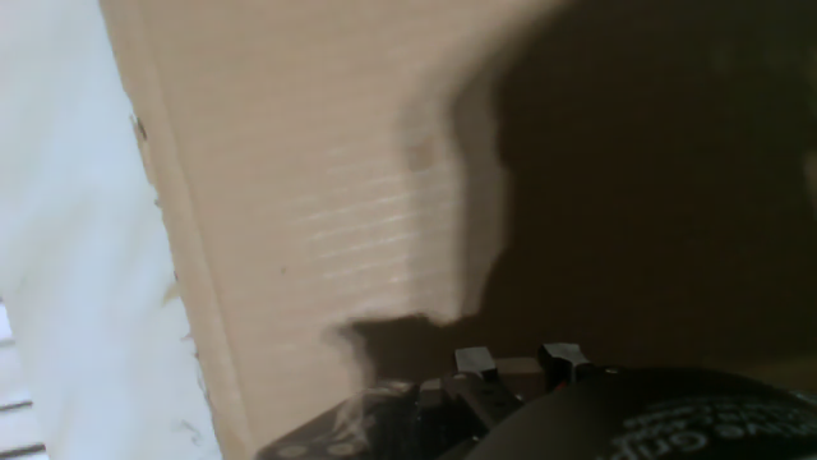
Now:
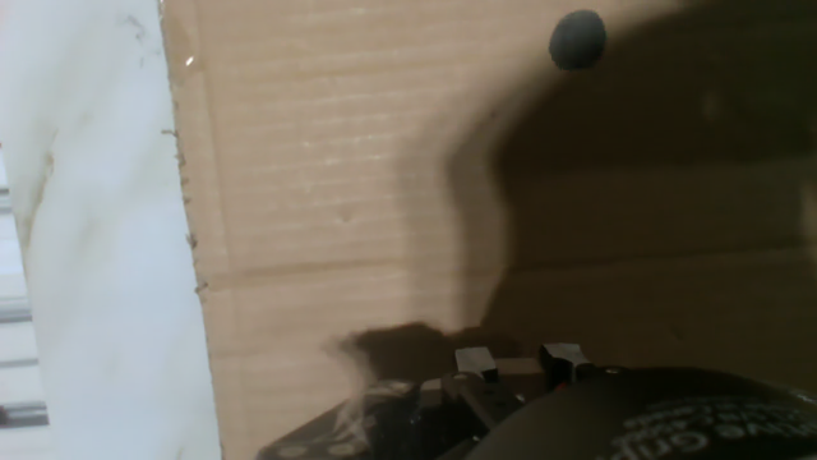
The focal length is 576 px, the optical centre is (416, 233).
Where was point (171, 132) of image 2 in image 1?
out of view
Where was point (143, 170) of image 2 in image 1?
out of view
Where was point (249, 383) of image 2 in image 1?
out of view
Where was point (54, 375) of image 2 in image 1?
out of view
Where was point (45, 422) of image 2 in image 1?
out of view
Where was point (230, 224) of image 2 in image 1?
out of view
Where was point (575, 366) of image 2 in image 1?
on the gripper
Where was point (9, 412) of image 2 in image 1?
out of view
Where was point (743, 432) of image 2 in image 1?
on the gripper
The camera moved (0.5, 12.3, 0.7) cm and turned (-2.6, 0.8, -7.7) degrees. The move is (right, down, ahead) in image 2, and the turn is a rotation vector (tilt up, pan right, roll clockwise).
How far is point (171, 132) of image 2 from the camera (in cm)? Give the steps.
In image 1: out of view, so can't triangulate
Depth ≈ 23.0 cm
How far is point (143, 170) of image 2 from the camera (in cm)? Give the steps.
In image 1: out of view, so can't triangulate
Depth ≈ 23.2 cm
